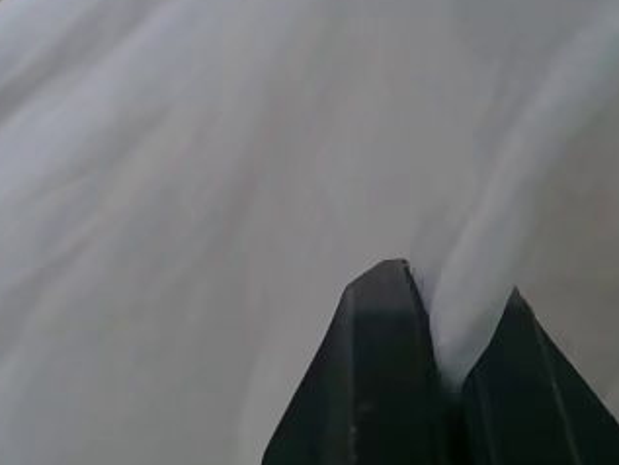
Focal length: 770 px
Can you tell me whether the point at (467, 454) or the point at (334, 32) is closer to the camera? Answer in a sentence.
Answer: Between the point at (467, 454) and the point at (334, 32), the one that comes first in depth is the point at (467, 454).
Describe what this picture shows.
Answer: A close view shows pale, greyish-white cloth-like material filling most of the frame, with soft wrinkles across it. Two dark gripper fingers come in from the bottom edge, and a raised fold of the material sits between them. The image is dim and a little blurry.
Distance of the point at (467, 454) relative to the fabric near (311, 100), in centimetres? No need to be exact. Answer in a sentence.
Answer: Between the fabric near (311, 100) and the point at (467, 454), the distance is 17 centimetres.
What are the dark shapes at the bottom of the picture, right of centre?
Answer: The gripper's fingers
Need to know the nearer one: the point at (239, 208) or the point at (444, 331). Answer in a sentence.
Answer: From the camera's viewpoint, the closer of the point at (239, 208) and the point at (444, 331) is the point at (444, 331).
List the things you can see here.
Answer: A pale wrinkled cloth and two dark gripper fingers are in view.
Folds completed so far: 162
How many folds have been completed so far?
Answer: So far, 162 folds have been completed.
